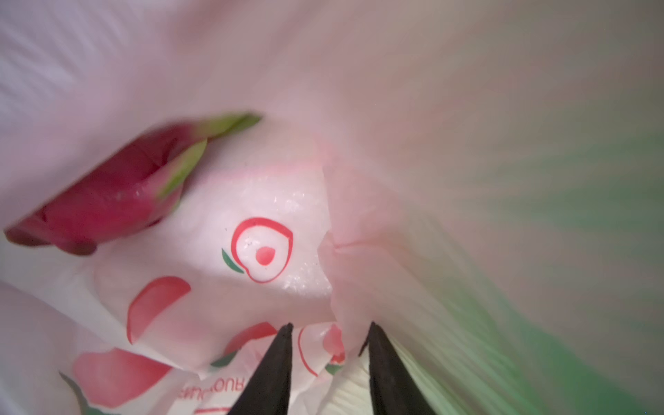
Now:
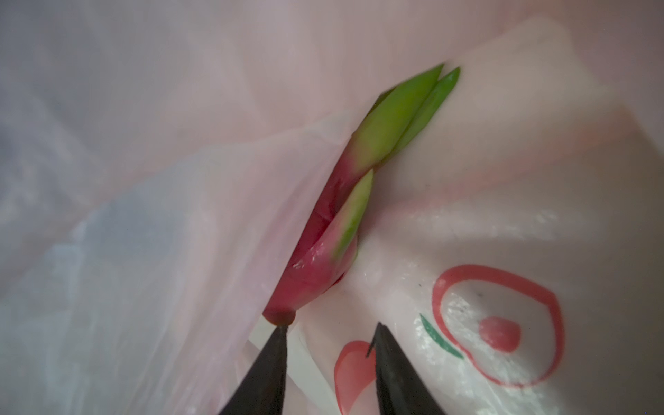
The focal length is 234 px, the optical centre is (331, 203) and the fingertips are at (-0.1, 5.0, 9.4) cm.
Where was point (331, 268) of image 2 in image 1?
[152, 206]
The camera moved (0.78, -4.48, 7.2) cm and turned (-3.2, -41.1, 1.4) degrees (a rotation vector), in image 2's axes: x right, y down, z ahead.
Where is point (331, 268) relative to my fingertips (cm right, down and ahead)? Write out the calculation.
Same point in image 1: (152, 206)
Lens distortion: small
With the camera's turn undone = (152, 206) rotated by (3.2, 41.1, -1.4) degrees = (346, 195)
Disparity in y = 195 − 268 = -73 px
Pixels from centre = 195 − 203 = -8 px
Depth = (focal length × move down − pixels from centre × move ahead) ÷ disparity = (234 × (-4.48) − (-8) × 7.2) ÷ (-73) = (-1048.32 − (-57.6)) ÷ (-73) = -990.72 ÷ (-73) = 13.6 cm
Right of the camera ≈ 0.0 cm
Down from the camera ≈ 3.5 cm
From the fingertips = (right, down, depth) − fingertips = (0.0, 3.5, 13.6) − (-0.1, 5.0, 9.4) = (0.1, -1.5, 4.2) cm
Between the fingers? no
